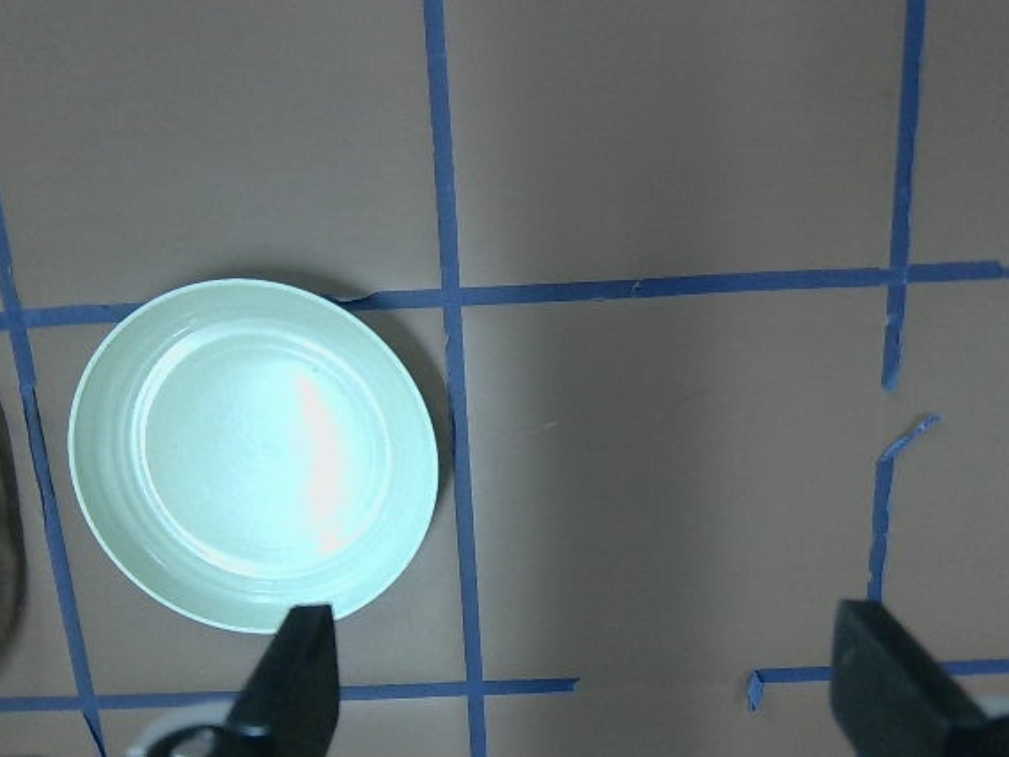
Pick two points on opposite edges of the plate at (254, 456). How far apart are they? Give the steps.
True size ≈ 19.6 cm
Edge pixels: (74, 492), (428, 416)
Size in the image = √((428 − 74)² + (492 − 416)²) = 362 px
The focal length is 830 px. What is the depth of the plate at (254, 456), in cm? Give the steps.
Depth = focal length × true size / size in the image = 830 × 19.6 / 362 = 44.9 cm
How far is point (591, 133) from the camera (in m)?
0.423
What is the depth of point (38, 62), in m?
0.416
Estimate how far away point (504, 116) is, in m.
0.421
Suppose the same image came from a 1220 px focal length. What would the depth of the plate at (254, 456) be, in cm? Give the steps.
Depth = focal length × true size / size in the image = 1220 × 19.6 / 362 = 66.1 cm
